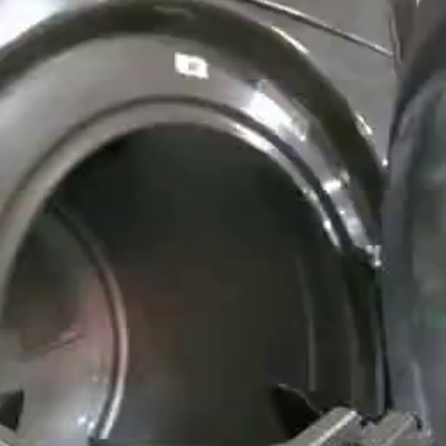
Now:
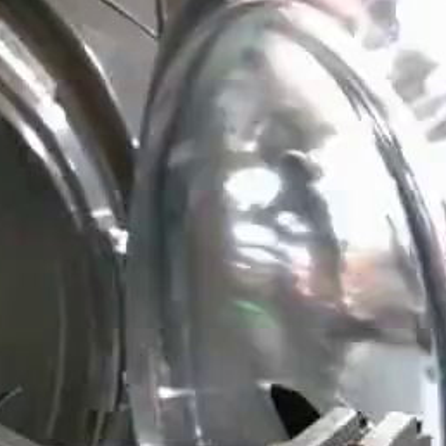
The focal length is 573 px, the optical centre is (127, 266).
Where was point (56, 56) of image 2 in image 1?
[309, 99]
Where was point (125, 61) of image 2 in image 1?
[370, 91]
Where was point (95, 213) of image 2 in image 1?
[350, 229]
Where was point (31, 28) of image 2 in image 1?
[290, 80]
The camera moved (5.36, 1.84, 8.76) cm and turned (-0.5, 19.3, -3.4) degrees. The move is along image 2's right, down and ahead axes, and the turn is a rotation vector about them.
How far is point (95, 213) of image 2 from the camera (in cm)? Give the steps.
Match in image 1: (350, 229)
Lens distortion: small
Corrected for the turn = (350, 229) rotated by (0.5, -19.3, 3.4) degrees = (149, 234)
Shift in x = 149 - 95 = 54 px
Pixels from centre = 149 - 127 = 22 px
Depth = (focal length * move right - pixels from centre * move ahead) / shift = (573 * 5.36 - 22 * 8.76) / 54 = (3071.28 - 192.72) / 54 = 2878.56 / 54 = 53.3 cm
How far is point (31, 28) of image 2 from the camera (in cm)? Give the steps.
Match in image 1: (290, 80)
Lens distortion: small
Corrected for the turn = (290, 80) rotated by (0.5, -19.3, 3.4) degrees = (103, 86)
Shift in x = 103 - 31 = 72 px
Pixels from centre = 103 - 127 = -24 px
Depth = (focal length * move right - pixels from centre * move ahead) / shift = (573 * 5.36 - (-24) * 8.76) / 72 = (3071.28 - (-210.24)) / 72 = 3281.52 / 72 = 45.6 cm
